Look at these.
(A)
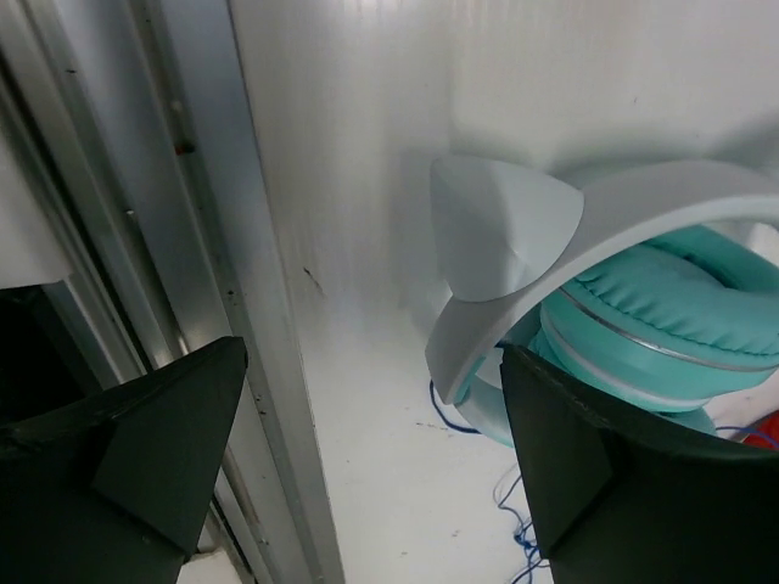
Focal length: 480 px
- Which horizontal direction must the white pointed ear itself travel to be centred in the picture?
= left
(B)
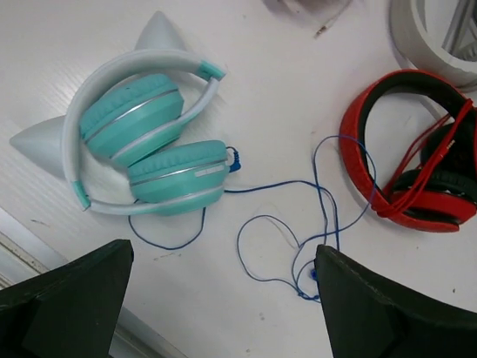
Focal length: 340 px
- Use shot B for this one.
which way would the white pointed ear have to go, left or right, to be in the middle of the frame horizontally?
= right
